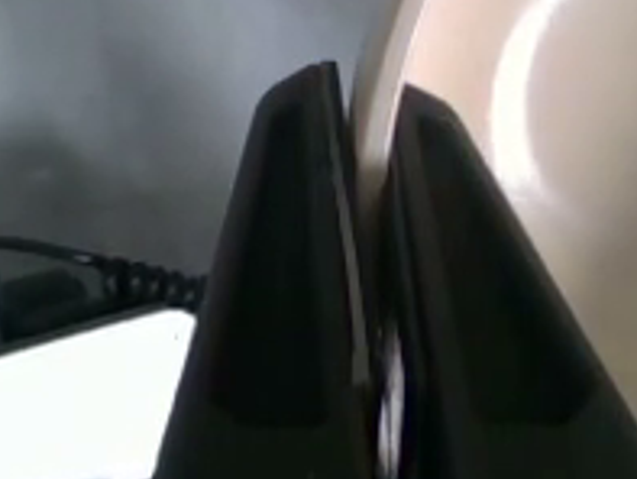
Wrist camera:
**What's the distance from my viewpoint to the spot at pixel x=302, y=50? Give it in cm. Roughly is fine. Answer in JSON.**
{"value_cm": 86}

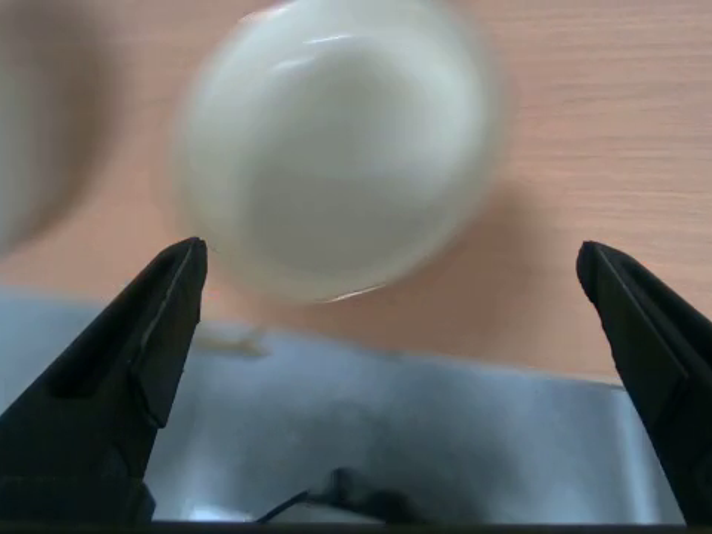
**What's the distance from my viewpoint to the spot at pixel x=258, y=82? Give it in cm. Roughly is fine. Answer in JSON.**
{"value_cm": 27}

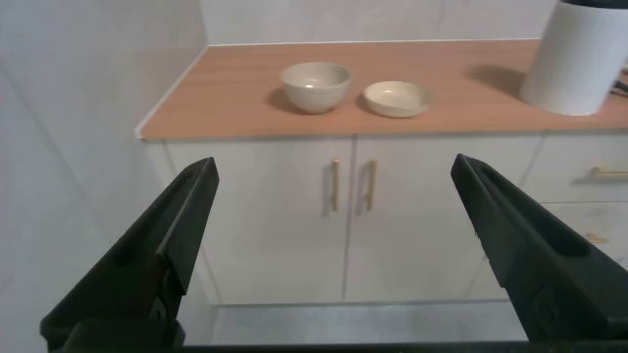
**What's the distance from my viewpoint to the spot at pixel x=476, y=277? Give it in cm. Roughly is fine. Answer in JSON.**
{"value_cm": 92}

